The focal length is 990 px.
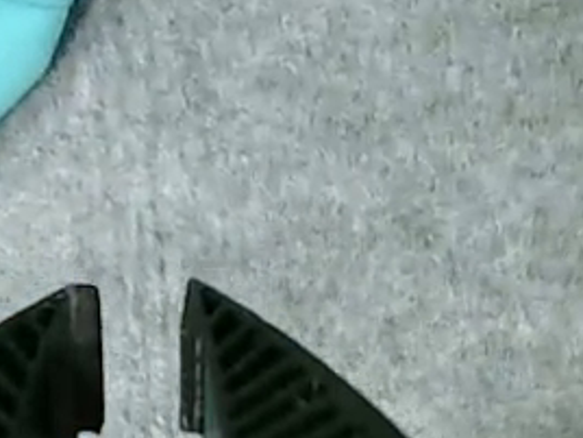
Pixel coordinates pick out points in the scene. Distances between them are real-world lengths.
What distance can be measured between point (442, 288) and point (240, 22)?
8.8 centimetres

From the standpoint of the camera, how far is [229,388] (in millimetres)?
113

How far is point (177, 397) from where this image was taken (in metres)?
0.280

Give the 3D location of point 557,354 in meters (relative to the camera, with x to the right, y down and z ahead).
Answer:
(0.067, 0.034, 0.272)

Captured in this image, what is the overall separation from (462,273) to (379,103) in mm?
49

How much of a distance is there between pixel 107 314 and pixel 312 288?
0.058 m

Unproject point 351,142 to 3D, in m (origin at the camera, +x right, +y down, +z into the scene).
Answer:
(0.016, -0.020, 0.266)

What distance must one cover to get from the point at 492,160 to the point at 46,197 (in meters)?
0.120

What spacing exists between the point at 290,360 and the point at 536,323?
0.165m

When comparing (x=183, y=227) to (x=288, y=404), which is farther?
(x=183, y=227)

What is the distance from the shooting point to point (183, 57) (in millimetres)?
265

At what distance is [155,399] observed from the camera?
28.0 centimetres

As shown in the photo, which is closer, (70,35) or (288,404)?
(288,404)

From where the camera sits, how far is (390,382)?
275mm

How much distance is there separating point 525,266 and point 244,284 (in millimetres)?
72

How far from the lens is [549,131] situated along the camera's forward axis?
0.863 feet

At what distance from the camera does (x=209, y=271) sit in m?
0.274

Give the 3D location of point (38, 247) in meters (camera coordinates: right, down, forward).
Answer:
(-0.072, 0.008, 0.276)

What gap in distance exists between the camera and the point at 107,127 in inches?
10.61

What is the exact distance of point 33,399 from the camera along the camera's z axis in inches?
4.33
